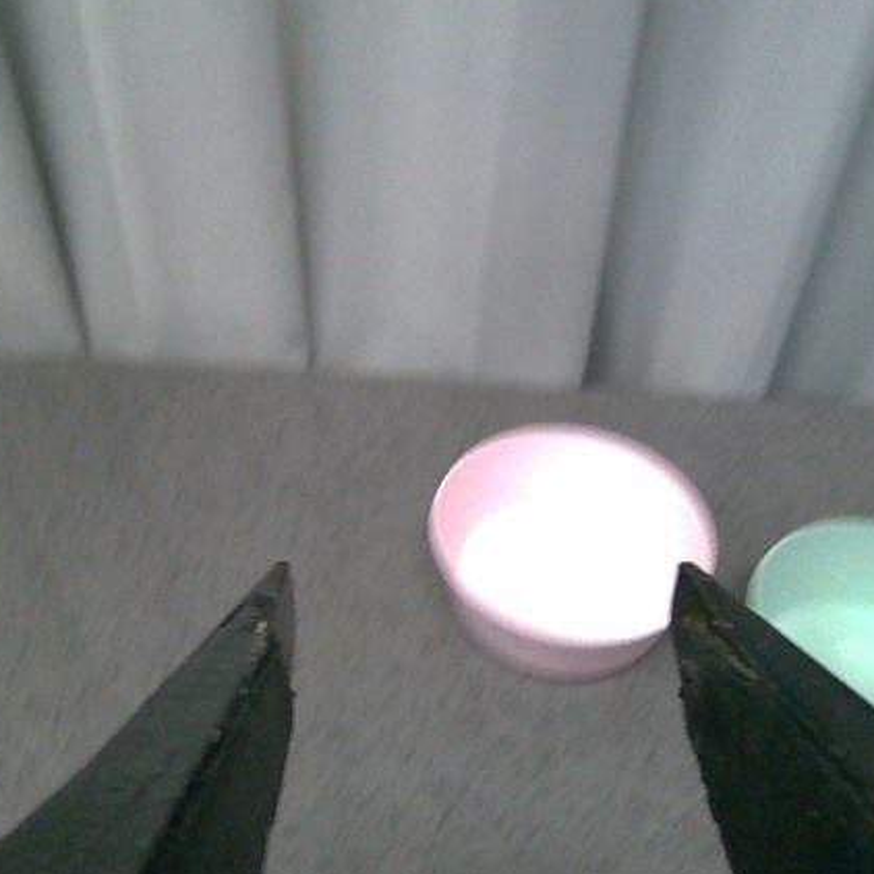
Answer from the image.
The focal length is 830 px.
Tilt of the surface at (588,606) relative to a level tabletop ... 9°
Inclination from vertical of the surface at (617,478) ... 32°
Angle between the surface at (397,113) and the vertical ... 0°
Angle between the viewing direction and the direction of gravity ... 50°
